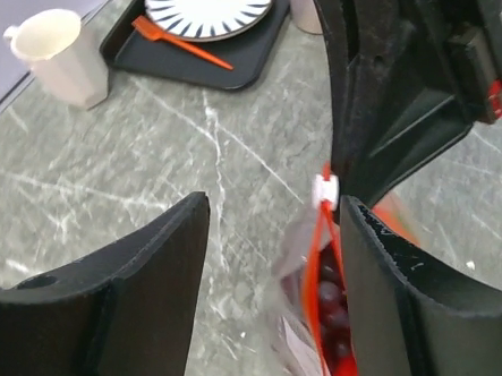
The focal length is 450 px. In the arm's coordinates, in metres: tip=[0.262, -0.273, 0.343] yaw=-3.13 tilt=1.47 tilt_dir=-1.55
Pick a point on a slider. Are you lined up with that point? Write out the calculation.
Slider: pixel (323, 187)
Spot straight below the gripper: (316, 361)
Offset right in the picture ≈ 0.016 m
Offset up in the picture ≈ 0.029 m
Picture right, in the arm's axes = (cos(yaw), sin(yaw)) = (cos(-3.13), sin(-3.13)) = (-1.000, -0.012)
Picture up, in the arm's axes = (-sin(yaw), cos(yaw)) = (0.012, -1.000)
Move = offset right × picture right + offset up × picture up = 0.016 × (-1.000, -0.012) + 0.029 × (0.012, -1.000) = (-0.016, -0.029) m
Goal = tip + move = (0.262, -0.273) + (-0.016, -0.029) = (0.246, -0.302) m
Length of the move = √((-0.016)² + (-0.029)²) = 0.033 m
Lined up (within 0.02 m)? 0.033 ≥ 0.02, so no
